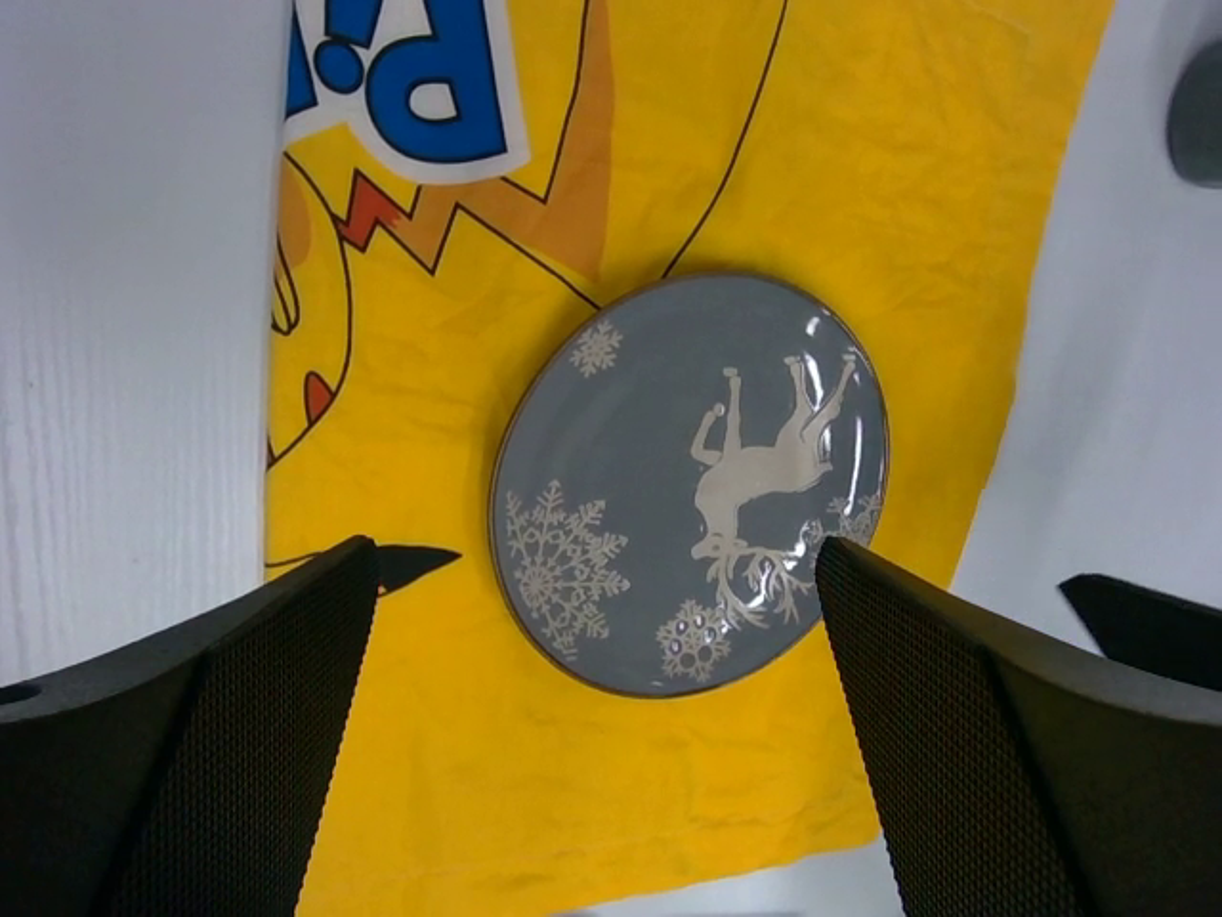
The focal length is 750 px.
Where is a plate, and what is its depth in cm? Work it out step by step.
Pixel: (697, 438)
Endpoints: (568, 671), (807, 294)
Size in the image = √((807 − 568)² + (671 − 294)²) = 446 px
Physical size ≈ 20.9 cm
Distance = focal length × physical size / size in the image = 750 × 20.9 / 446 = 35.1 cm
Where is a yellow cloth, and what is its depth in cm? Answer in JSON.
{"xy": [884, 134], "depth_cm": 35.7}
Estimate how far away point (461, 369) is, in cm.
31.4
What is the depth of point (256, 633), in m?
0.097
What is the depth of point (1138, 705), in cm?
6.7
